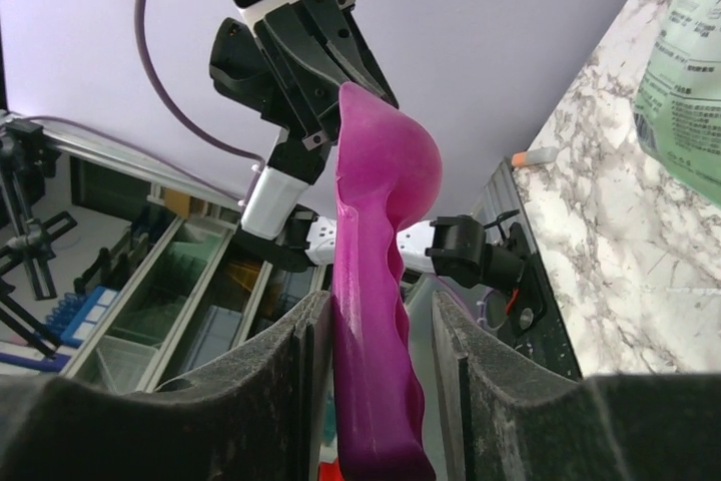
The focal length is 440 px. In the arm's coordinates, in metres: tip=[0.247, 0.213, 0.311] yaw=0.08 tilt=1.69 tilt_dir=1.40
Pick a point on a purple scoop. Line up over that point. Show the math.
Purple scoop: pixel (390, 160)
Where the gripper would land: (381, 298)
Error right in the image ≈ 0.023 m
Error up in the image ≈ 0.060 m
Image right, in the arm's axes = (cos(yaw), sin(yaw)) = (cos(0.08), sin(0.08)) = (0.997, 0.080)
Image up, in the arm's axes = (-sin(yaw), cos(yaw)) = (-0.080, 0.997)
Move = error right × image right + error up × image up = 0.023 × (0.997, 0.080) + 0.060 × (-0.080, 0.997) = (0.018, 0.062) m
Goal = tip + move = (0.247, 0.213) + (0.018, 0.062) = (0.265, 0.275) m
Distance to move = √(0.018² + 0.062²) = 0.065 m
Lined up already (within 0.02 m)? 0.065 ≥ 0.02, so no
